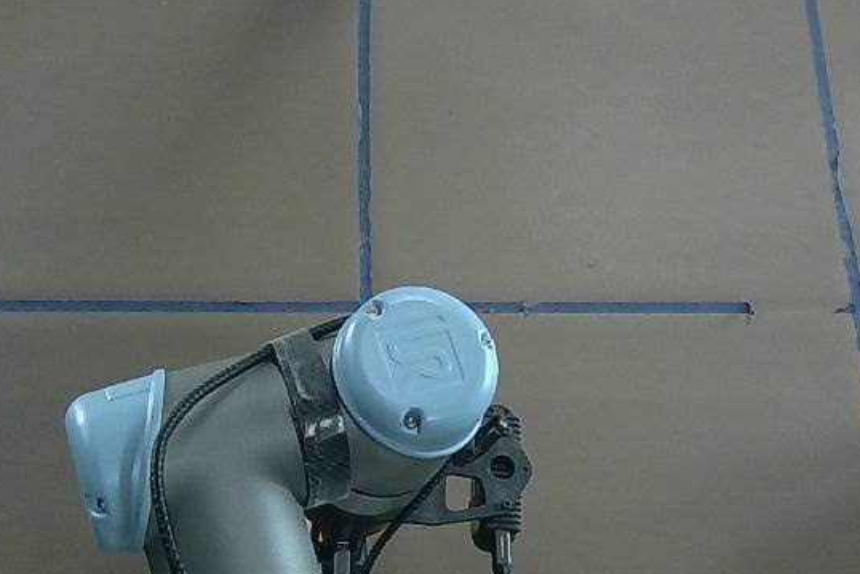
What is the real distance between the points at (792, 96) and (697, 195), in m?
0.14
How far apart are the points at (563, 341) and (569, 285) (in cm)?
4.8
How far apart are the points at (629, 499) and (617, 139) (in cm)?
32.3
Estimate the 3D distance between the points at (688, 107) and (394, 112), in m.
0.26
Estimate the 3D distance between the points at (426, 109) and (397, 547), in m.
0.39
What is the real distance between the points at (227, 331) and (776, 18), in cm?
57.0
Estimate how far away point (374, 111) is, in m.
0.97
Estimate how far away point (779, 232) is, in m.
0.93
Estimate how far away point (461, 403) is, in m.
0.49
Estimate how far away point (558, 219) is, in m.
0.93
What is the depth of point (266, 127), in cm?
95.9
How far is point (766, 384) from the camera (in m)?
0.88
